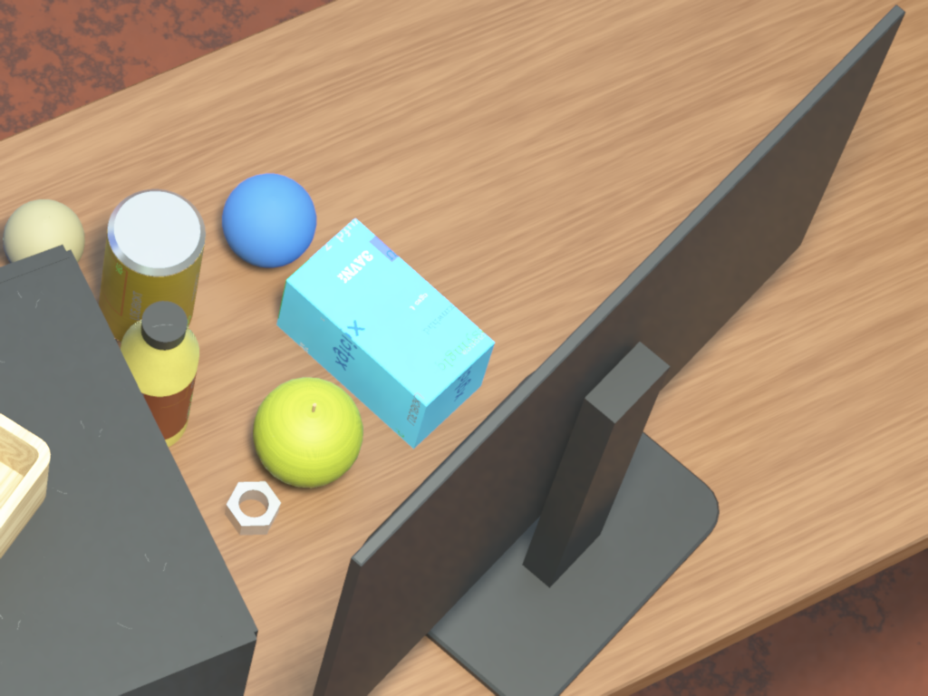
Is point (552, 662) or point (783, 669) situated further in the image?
point (783, 669)

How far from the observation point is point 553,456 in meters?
2.621

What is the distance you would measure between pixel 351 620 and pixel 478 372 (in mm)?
425

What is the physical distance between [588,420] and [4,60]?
119.6cm

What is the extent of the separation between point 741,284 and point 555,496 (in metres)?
0.203

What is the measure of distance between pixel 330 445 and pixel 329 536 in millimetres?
74

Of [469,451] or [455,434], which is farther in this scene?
[455,434]

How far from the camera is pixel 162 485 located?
2632 mm

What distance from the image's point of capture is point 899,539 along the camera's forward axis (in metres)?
2.860

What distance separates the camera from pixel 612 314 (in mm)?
2455

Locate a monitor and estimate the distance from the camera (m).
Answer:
(559, 450), 2.627 m

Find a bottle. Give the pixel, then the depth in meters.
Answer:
(164, 365), 2.710 meters

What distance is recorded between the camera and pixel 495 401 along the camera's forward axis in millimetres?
2865

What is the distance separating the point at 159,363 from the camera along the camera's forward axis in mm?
2709

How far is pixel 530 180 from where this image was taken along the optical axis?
115.97 inches

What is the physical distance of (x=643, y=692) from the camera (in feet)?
11.315

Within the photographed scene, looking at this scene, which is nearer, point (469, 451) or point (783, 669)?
point (469, 451)

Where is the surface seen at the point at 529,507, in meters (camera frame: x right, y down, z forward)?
(0.043, 0.104, 2.679)

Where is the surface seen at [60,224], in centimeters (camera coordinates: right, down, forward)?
(-27.8, -8.5, 281.8)
